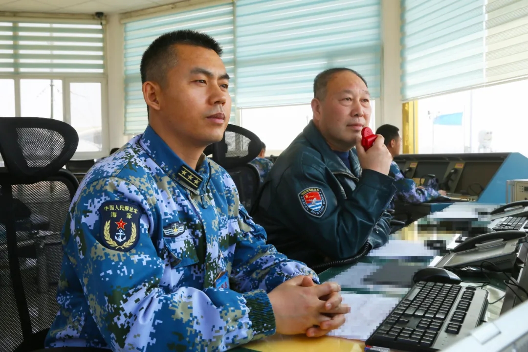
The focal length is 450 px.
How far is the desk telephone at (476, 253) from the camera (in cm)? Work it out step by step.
Opposite edges: (436, 266), (527, 234)
True size across the view: about 27.8 cm
Size in the image = sqrt((527 - 436)^2 + (266 - 234)^2) = 96 px
Depth = focal length * true size / size in the image = 450 * 27.8 / 96 = 130.3 cm
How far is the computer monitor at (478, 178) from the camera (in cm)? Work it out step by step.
Opposite edges: (454, 192), (502, 161)
True size across the view: about 43.6 cm
Size in the image = sqrt((502 - 454)^2 + (192 - 161)^2) = 57 px
Depth = focal length * true size / size in the image = 450 * 43.6 / 57 = 344.2 cm
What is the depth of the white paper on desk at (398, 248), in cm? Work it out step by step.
Opposite edges: (369, 251), (436, 251)
True size across the view: about 22.2 cm
Size in the image = 436 - 369 = 67 px
Depth = focal length * true size / size in the image = 450 * 22.2 / 67 = 149.1 cm
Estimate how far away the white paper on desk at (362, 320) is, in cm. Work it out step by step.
Opposite edges: (327, 334), (398, 298)
True size across the view: about 16.1 cm
Size in the image = sqrt((398 - 327)^2 + (334 - 298)^2) = 80 px
Depth = focal length * true size / size in the image = 450 * 16.1 / 80 = 90.6 cm
